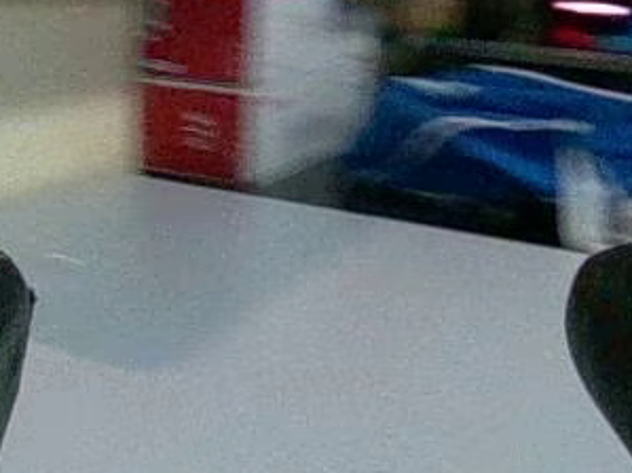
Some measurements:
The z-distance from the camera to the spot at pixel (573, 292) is 10.6 cm.
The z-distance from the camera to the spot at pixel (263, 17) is 84.8 cm.
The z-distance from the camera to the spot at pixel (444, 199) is 87.1 cm.
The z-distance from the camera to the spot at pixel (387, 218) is 79.9 cm.
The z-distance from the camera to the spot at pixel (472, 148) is 81.4 cm.
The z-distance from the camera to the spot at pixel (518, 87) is 87.7 cm.
